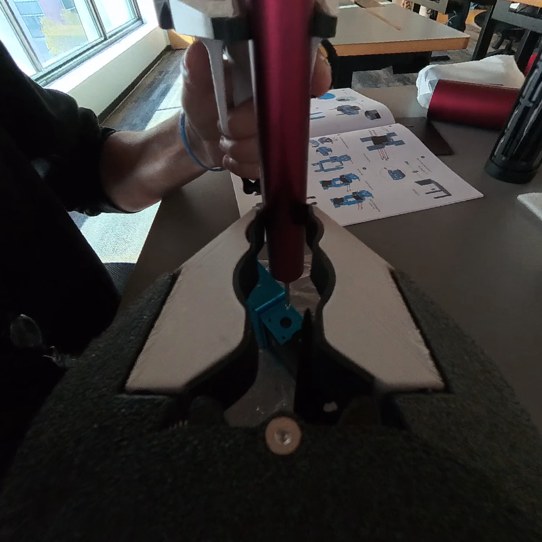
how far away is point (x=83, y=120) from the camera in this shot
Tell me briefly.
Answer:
Point (x=83, y=120) is at a depth of 35.1cm.
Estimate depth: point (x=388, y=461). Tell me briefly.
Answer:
The scene depth at point (x=388, y=461) is 5.1cm.
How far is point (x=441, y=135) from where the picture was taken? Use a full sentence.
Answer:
From where the picture was taken, point (x=441, y=135) is about 44.3cm away.
